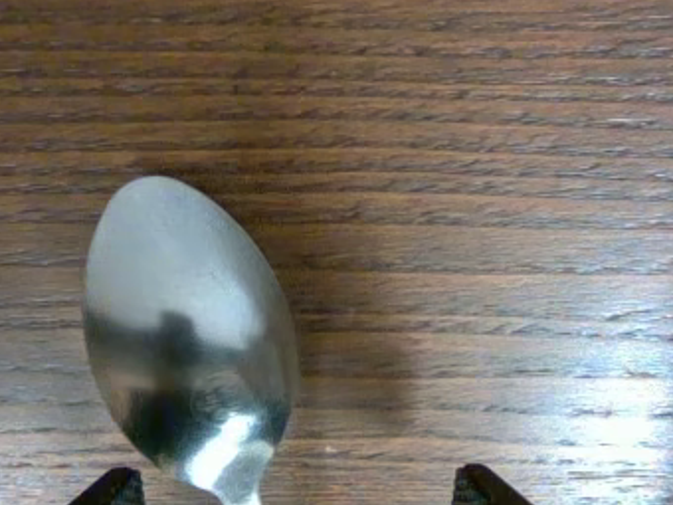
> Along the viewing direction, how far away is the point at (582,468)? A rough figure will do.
11 centimeters.
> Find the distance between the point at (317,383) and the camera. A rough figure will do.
10 centimeters.
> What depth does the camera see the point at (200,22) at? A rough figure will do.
8 centimeters.
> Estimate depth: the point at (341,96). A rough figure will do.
9 centimeters.
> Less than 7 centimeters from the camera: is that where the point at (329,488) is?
No.
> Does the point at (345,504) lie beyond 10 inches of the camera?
No.
